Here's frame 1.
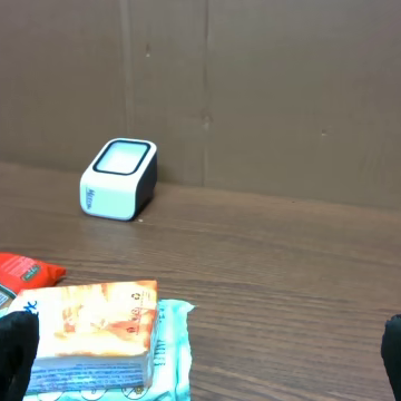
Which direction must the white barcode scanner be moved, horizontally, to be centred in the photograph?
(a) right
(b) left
(a)
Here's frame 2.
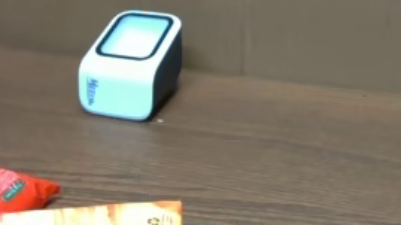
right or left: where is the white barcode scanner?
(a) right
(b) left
(b)
